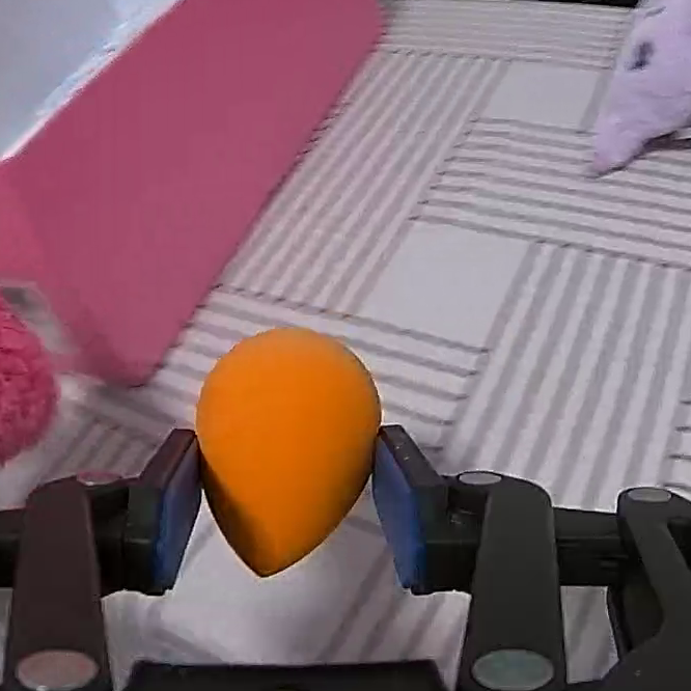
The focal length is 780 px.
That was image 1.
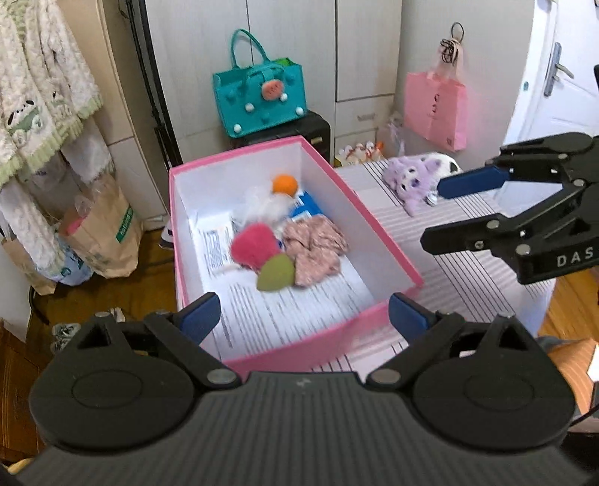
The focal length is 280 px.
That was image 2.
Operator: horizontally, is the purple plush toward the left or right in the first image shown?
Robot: Right.
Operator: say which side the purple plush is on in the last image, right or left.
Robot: Right.
